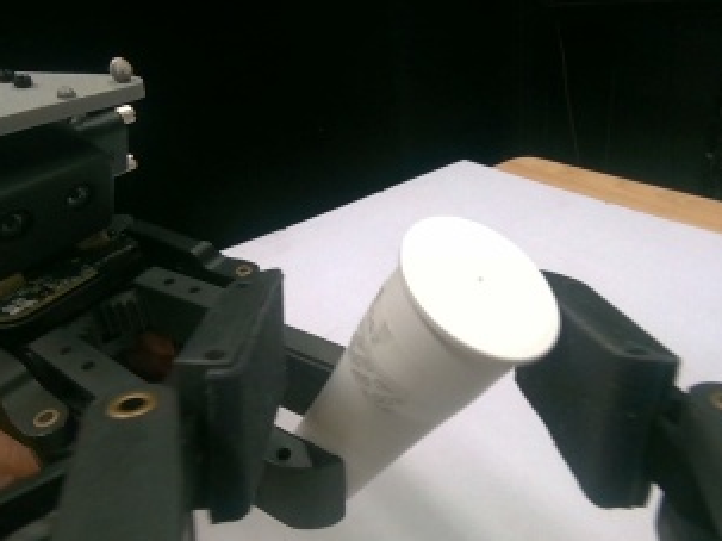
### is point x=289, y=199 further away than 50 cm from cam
yes

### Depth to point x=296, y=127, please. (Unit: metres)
1.137 m

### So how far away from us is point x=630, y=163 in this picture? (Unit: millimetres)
1408 mm

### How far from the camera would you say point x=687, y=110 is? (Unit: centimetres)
135.6 cm

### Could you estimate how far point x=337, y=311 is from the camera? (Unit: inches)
15.2 in

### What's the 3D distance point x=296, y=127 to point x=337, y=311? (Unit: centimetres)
83.4 cm

